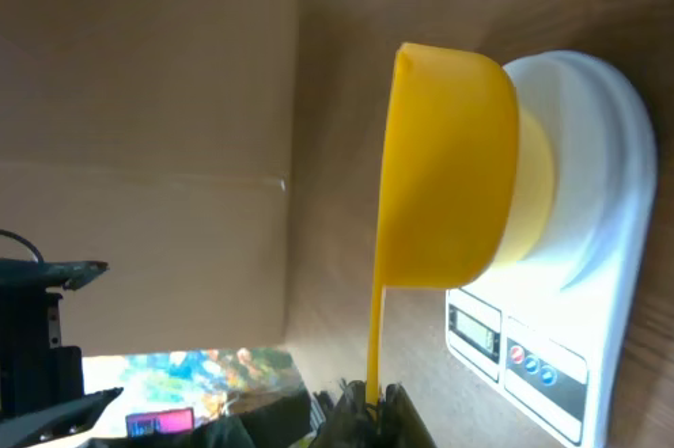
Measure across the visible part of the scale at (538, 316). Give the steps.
True size ≈ 21.6 cm
Edge pixels: (518, 407), (587, 56)
Size in pixels = √((587 - 518)² + (407 - 56)²) = 358 px
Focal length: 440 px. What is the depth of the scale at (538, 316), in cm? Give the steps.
Distance = focal length × true size / size in pixels = 440 × 21.6 / 358 = 26.5 cm
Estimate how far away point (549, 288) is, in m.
0.24
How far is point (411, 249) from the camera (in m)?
0.09
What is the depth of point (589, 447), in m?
0.24
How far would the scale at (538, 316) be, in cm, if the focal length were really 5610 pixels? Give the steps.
Distance = focal length × true size / size in pixels = 5610 × 21.6 / 358 = 338.5 cm
